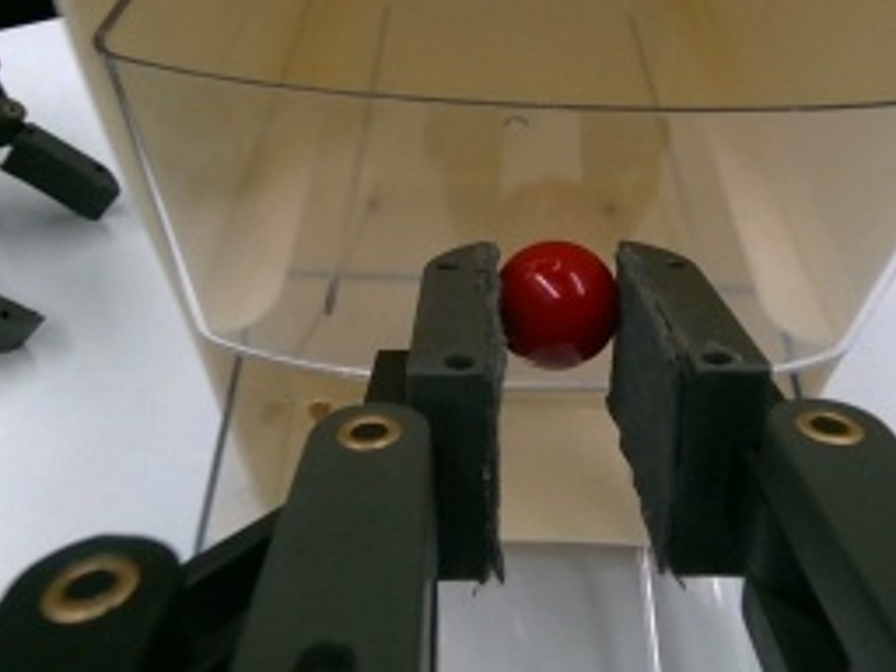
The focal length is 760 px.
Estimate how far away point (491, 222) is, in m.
0.101
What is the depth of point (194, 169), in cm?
11.0
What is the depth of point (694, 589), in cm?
21.4
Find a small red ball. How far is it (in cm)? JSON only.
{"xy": [558, 302], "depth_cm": 9.6}
